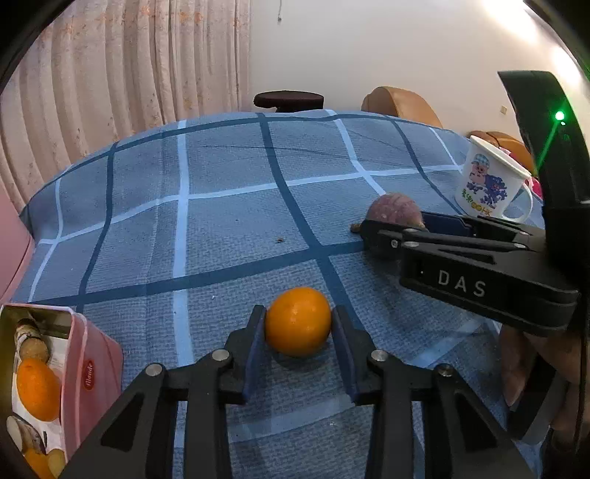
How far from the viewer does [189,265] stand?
157 millimetres

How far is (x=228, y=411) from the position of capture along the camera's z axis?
94 millimetres

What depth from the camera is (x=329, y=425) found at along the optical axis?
9.3 cm

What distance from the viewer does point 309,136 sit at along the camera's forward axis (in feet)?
0.862

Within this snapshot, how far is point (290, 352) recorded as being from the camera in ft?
0.346

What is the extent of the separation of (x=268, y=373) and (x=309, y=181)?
197 millimetres

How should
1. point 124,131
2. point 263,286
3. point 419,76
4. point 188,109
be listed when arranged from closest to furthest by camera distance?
point 263,286 → point 124,131 → point 188,109 → point 419,76

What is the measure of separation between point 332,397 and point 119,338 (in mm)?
143

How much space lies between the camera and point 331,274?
0.159 meters

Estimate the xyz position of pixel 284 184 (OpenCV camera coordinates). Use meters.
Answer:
(-0.013, -0.076, 0.237)

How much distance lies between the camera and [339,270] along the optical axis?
6.40 inches

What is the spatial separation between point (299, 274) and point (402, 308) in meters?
0.077

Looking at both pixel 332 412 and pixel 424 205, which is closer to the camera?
pixel 332 412

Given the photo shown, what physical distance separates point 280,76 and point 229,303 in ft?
8.257

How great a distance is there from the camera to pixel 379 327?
134 mm

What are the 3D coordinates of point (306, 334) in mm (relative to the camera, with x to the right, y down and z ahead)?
(4, 38, 103)

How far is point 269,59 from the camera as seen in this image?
65.77 inches

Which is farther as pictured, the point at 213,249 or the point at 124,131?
the point at 124,131

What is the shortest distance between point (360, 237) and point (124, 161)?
11.36 inches

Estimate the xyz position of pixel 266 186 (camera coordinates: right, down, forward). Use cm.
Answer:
(-3.2, -7.1, 23.1)

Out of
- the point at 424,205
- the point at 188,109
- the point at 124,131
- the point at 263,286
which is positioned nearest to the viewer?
the point at 263,286

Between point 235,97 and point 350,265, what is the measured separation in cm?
219.7

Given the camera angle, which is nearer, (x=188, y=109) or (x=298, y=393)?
(x=298, y=393)
